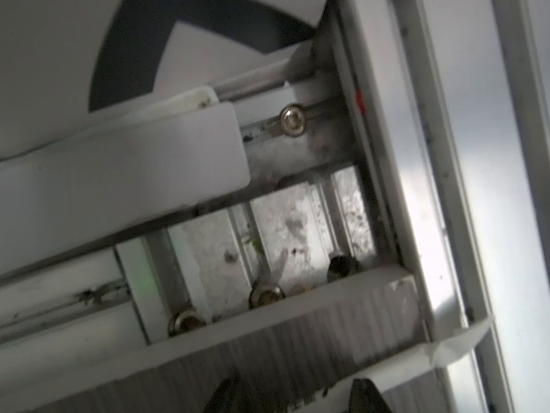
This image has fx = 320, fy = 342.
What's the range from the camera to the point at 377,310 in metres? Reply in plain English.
Roughly 0.094 metres from the viewpoint.
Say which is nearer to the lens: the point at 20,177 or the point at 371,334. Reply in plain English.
The point at 371,334 is the nearer one.
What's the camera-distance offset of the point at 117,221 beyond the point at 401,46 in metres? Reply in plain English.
Around 0.036 metres, I think.
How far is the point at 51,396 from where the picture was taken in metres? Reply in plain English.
The point at 51,396 sits about 0.102 metres away.
